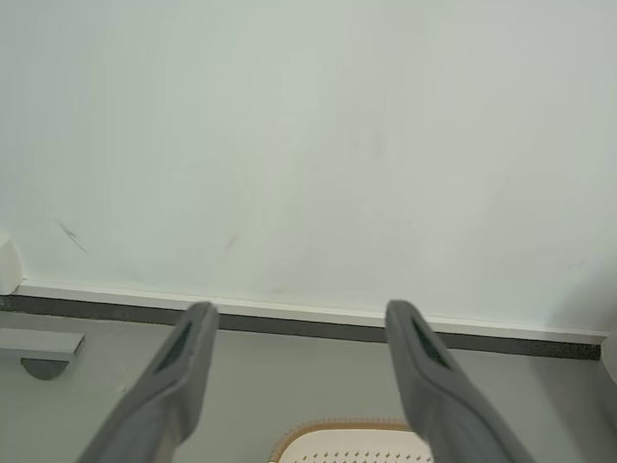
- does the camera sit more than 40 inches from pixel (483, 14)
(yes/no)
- No.
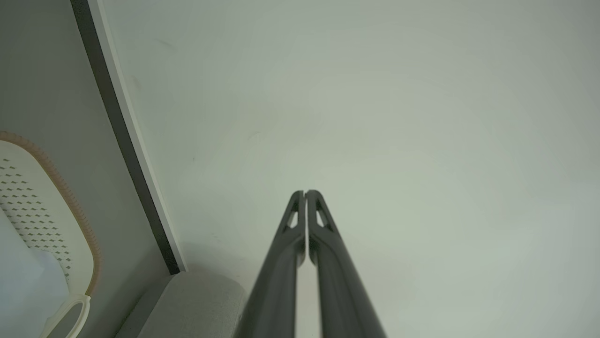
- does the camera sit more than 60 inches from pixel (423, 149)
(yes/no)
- No.
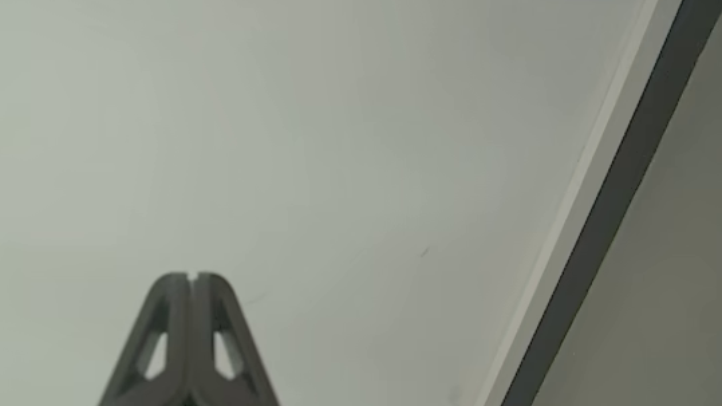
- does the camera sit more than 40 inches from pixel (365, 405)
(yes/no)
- No.
